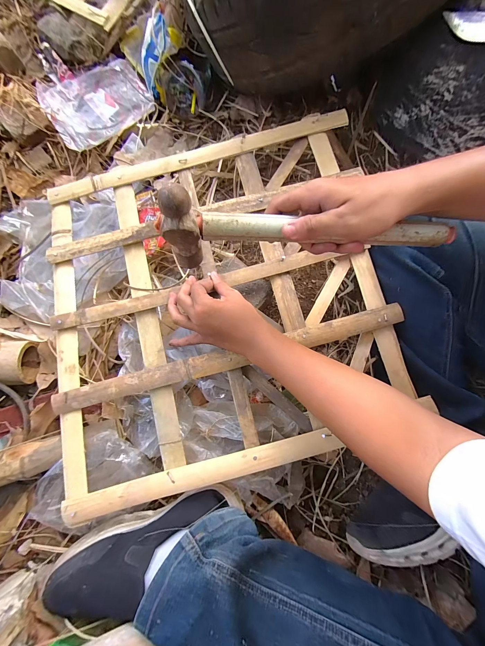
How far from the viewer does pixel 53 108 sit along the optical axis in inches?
21.12

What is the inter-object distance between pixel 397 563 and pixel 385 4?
71.3 cm

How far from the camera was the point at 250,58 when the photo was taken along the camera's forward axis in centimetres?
42.2

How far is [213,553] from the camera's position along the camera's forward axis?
294mm

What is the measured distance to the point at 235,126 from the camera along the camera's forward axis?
567mm

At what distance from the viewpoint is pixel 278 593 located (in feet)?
0.935

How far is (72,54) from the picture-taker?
546 millimetres

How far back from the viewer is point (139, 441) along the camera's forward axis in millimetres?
396

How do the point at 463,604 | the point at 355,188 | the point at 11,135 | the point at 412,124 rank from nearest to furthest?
the point at 355,188
the point at 463,604
the point at 412,124
the point at 11,135

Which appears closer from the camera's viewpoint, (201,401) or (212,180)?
(201,401)

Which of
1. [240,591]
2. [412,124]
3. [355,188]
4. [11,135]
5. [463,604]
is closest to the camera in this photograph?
[355,188]

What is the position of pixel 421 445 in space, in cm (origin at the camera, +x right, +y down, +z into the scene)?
(16.0, 11.0, 22.7)

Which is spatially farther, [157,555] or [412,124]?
[412,124]

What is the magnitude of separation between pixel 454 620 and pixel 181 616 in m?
0.346

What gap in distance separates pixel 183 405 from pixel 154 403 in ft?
0.145

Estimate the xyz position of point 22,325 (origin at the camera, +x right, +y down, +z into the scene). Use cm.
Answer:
(-41.4, 0.5, 47.8)

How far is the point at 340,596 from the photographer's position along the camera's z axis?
287mm

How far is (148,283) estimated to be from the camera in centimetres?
40.3

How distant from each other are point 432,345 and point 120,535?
1.706 feet

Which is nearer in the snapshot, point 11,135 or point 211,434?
point 211,434

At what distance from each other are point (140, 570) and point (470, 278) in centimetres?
56.3

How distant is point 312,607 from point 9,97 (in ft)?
3.195

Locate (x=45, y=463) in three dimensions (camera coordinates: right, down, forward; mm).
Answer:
(-279, 199, 361)
